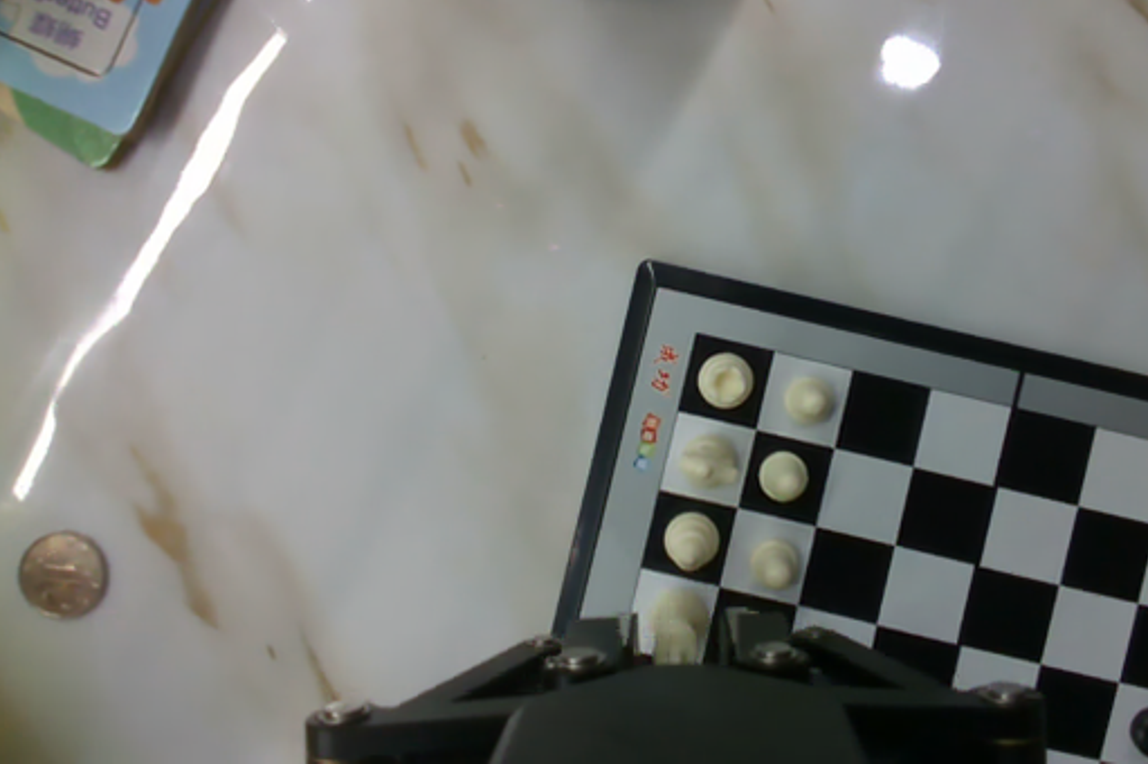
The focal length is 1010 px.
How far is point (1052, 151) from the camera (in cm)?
29.7
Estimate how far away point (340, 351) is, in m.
0.295
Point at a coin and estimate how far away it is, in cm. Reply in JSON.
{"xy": [61, 567], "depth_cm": 29.4}
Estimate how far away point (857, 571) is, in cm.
28.2
